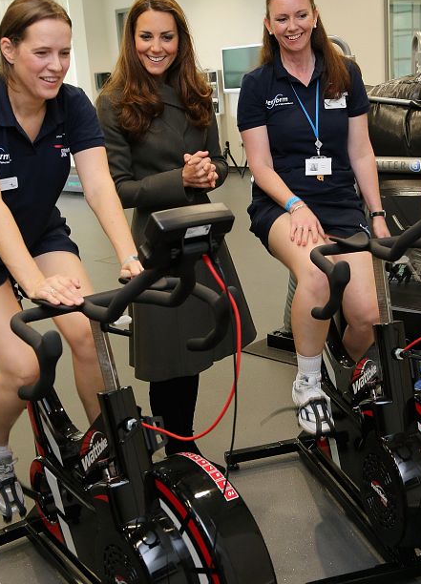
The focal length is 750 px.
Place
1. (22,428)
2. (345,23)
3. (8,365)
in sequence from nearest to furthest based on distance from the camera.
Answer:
(8,365), (22,428), (345,23)

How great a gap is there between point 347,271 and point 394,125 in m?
2.07

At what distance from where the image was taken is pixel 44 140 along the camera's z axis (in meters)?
2.17

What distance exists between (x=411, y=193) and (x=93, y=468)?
221cm

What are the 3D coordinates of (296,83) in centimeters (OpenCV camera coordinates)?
(31, -74, 270)

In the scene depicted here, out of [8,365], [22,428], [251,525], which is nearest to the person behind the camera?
[251,525]

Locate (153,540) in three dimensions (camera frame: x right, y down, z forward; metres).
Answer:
(-0.13, 0.57, 1.70)

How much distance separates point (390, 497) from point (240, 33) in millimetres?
12441

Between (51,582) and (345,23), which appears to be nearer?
(51,582)

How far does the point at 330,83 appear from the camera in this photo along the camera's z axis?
8.79 ft

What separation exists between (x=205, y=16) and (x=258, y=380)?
1160 centimetres

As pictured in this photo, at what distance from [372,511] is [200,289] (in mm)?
1064

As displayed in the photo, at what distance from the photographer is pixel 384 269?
6.76 ft

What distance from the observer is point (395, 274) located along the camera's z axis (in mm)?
3794

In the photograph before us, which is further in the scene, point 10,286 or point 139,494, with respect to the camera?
point 10,286

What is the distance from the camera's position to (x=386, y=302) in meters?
2.10

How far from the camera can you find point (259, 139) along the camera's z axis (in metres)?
2.73

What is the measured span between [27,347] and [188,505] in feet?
2.25

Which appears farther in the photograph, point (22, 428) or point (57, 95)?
point (22, 428)

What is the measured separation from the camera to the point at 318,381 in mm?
2550

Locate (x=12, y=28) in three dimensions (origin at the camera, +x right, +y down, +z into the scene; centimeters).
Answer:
(-51, -69, 195)

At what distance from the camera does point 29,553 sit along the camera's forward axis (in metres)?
2.45

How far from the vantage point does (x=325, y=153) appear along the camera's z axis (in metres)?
2.74
